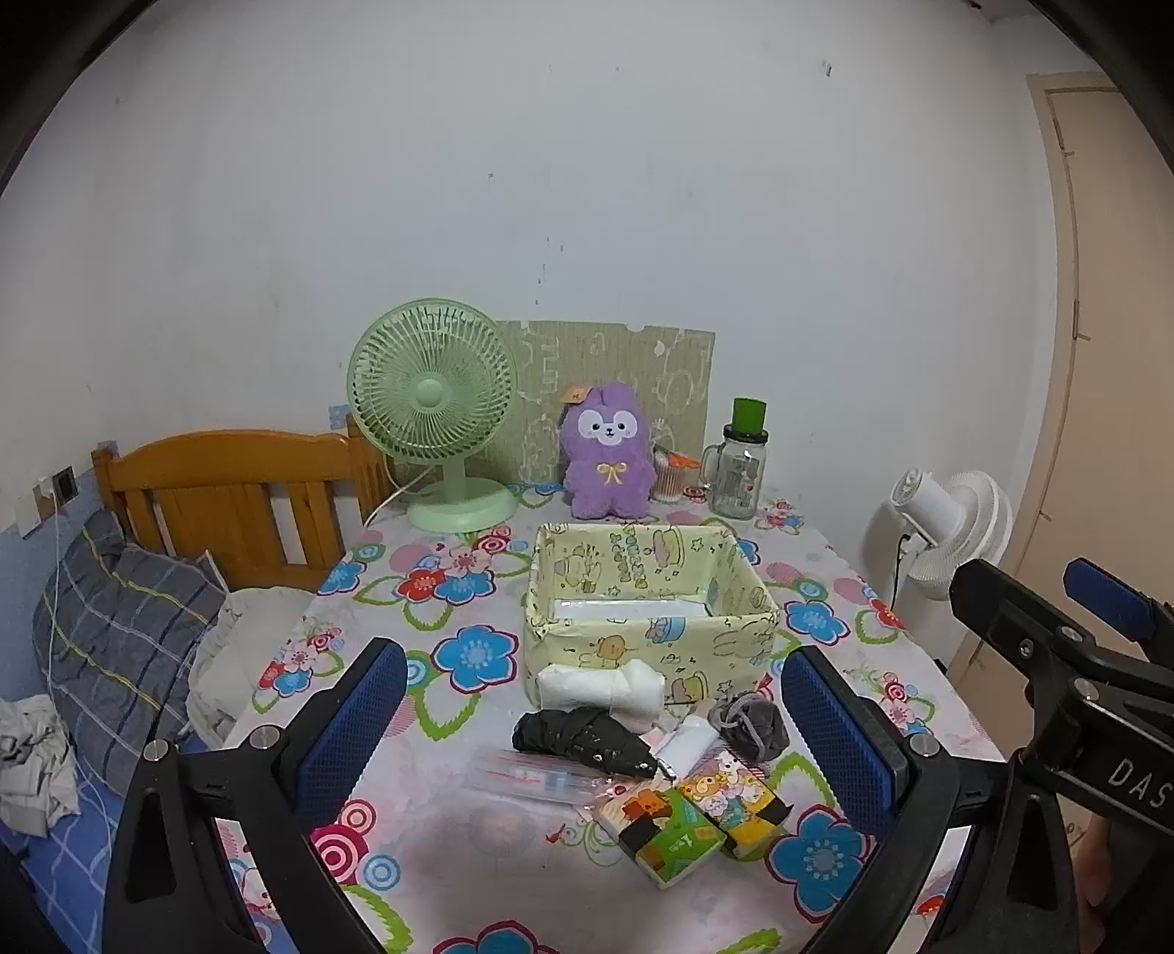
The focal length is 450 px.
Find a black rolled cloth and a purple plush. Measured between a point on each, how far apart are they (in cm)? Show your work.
Black rolled cloth: pixel (582, 740), depth ≈ 27.6 cm
Purple plush: pixel (608, 458), depth ≈ 67.2 cm
Offset across the image ≈ 23.5 cm
Depth offset = 67.2 - 27.6 = 39.6 cm
Straight-line distance = √(offset across the image² + depth offset²) = √(23.5² + 39.6²) = 46.0 cm
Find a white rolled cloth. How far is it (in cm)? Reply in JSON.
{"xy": [600, 686], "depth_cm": 30.2}
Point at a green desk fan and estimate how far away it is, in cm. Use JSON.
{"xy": [436, 410], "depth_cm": 51.3}
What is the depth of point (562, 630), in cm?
31.0
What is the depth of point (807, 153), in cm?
56.4
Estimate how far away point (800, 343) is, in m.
0.731
